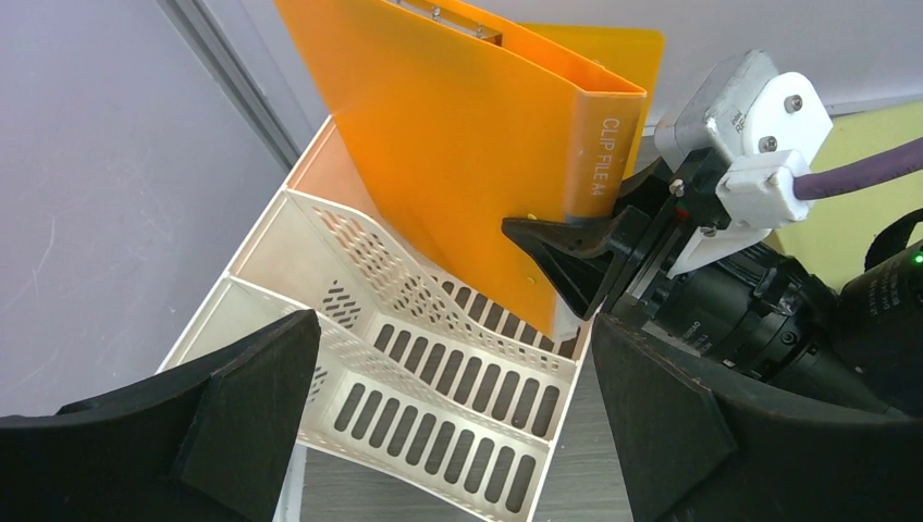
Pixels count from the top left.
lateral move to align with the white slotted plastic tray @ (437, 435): Left 0.024 metres.
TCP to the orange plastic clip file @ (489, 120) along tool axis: 0.129 metres.
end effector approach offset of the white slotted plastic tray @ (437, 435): 0.108 metres.
